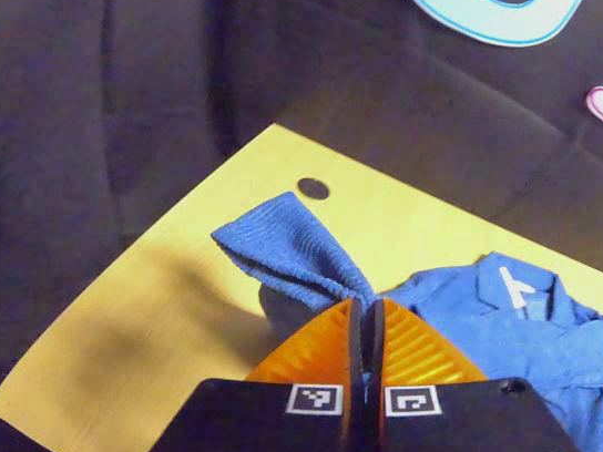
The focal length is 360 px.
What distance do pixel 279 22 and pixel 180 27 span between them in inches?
8.04

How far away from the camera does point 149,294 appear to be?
36.8 centimetres

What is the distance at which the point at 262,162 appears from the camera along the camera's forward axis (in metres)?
0.61

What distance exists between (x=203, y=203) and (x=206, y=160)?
14.29 inches

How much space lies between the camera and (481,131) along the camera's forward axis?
0.52 m

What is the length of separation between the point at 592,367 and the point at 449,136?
1.659 feet

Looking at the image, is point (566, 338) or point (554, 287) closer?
point (566, 338)

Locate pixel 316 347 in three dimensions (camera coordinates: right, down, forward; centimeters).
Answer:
(0.4, 4.6, 11.2)

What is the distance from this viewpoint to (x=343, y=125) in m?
0.61

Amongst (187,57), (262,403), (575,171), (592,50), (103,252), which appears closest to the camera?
(262,403)

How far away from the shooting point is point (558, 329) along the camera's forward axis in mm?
424

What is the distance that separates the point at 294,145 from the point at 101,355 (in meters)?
0.53

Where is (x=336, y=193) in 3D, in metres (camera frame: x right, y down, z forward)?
(0.059, -0.063, 0.597)

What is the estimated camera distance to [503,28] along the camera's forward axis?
0.38m

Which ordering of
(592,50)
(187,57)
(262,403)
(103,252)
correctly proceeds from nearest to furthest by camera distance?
(262,403)
(592,50)
(187,57)
(103,252)

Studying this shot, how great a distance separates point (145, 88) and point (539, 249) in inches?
35.39

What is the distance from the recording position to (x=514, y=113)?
46.8 centimetres

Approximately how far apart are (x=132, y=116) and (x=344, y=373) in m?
0.74

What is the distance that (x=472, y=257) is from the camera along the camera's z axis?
55.6cm

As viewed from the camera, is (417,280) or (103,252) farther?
(103,252)

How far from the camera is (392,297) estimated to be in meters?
0.45

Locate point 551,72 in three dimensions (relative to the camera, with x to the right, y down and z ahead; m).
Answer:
(0.375, -0.259, 0.391)
